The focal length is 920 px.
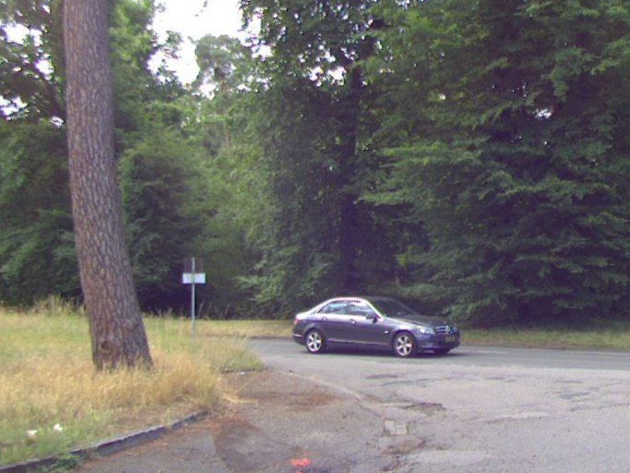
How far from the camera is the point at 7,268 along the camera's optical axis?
43.3 metres

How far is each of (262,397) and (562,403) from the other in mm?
4454

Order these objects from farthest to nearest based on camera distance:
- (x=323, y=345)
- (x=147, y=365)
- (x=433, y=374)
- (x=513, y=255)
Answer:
(x=513, y=255) > (x=323, y=345) > (x=433, y=374) > (x=147, y=365)

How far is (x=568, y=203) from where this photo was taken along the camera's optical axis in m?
25.0

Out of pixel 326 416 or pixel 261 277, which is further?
pixel 261 277

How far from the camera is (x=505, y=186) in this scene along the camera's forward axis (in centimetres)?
2636

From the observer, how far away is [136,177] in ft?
132

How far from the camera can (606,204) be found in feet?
91.5

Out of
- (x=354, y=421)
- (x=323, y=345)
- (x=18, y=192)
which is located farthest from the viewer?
(x=18, y=192)

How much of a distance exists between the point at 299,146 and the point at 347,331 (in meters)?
11.2

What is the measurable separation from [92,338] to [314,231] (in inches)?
841

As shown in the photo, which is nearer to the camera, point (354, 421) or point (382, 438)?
point (382, 438)

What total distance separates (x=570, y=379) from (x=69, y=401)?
349 inches

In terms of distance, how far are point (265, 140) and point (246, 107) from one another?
2500 mm

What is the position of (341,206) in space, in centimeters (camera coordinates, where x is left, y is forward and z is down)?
(-108, 3545, -109)

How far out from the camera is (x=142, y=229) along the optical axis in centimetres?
4063

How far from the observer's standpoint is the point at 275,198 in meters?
33.6

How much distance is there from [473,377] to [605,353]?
6130mm

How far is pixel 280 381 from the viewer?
1663cm

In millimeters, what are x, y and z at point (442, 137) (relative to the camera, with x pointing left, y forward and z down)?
(-4015, 28642, -2968)

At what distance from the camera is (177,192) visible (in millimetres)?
41840

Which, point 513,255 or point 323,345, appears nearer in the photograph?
point 323,345

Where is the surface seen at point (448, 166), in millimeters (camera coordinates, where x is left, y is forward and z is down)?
(-3990, 27155, -2011)
